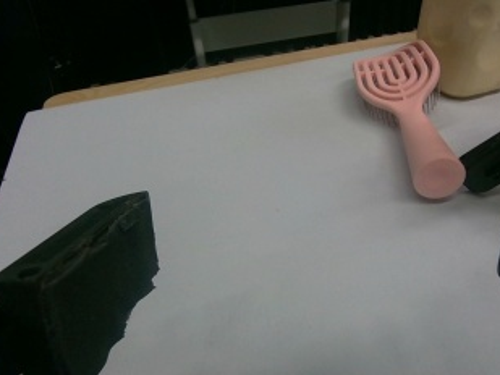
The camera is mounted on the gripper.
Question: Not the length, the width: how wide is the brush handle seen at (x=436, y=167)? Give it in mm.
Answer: ~26 mm.

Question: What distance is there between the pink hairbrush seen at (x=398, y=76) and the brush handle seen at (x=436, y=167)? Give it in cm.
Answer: ~13.9 cm.

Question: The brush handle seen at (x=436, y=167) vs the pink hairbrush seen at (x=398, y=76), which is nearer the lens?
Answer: The brush handle.

